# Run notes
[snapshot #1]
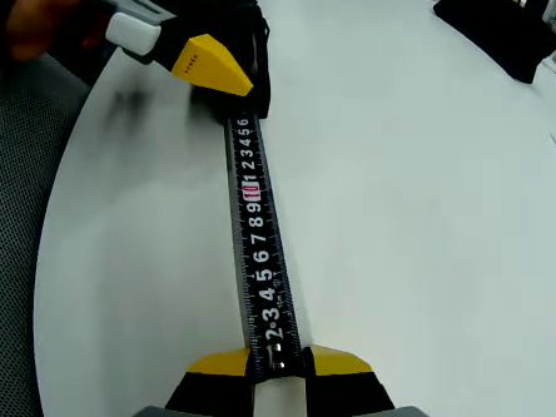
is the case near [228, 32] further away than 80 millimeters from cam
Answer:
yes
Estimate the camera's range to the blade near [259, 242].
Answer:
133 millimeters or so.
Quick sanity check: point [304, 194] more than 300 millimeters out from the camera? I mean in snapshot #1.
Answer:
no
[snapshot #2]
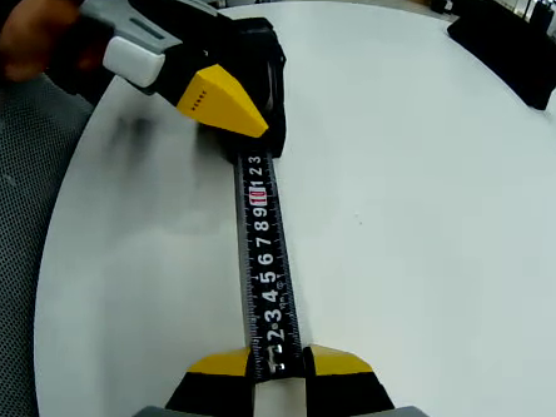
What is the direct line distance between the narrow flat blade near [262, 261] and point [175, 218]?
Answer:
Roughly 68 millimeters.
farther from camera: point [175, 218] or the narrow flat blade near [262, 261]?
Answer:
Point [175, 218].
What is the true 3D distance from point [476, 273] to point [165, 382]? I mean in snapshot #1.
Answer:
Roughly 200 millimeters.
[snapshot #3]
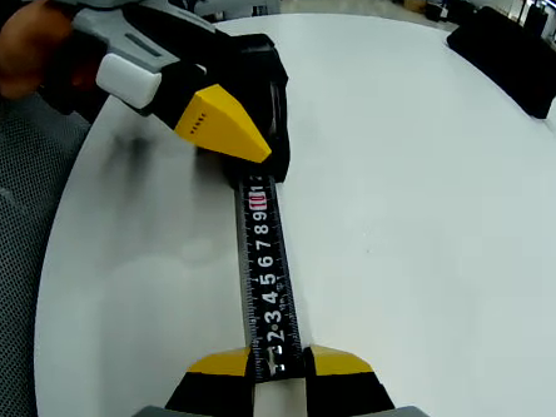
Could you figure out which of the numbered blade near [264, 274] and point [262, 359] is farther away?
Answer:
It would be the numbered blade near [264, 274].
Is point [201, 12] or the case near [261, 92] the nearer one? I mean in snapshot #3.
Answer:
The case near [261, 92], by the look of it.
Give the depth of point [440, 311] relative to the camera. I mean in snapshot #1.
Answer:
127 millimeters or so.
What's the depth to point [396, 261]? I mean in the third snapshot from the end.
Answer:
Around 142 millimeters.
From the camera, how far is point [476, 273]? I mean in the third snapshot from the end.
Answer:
The depth is 135 millimeters.
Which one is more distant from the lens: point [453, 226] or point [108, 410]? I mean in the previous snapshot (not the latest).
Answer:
The more distant is point [453, 226].
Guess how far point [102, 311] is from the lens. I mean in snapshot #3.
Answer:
Depth: 132 millimeters.
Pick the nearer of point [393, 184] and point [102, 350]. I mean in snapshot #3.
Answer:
Point [102, 350] is closer.
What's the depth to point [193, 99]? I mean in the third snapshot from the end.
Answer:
211 millimeters or so.
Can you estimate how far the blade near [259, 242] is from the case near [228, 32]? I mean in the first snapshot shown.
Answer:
That's roughly 132 millimeters.
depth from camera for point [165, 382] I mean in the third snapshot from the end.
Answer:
Point [165, 382] sits about 112 millimeters away.
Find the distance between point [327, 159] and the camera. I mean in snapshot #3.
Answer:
Close to 191 millimeters.
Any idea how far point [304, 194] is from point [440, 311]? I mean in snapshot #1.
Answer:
Around 110 millimeters.
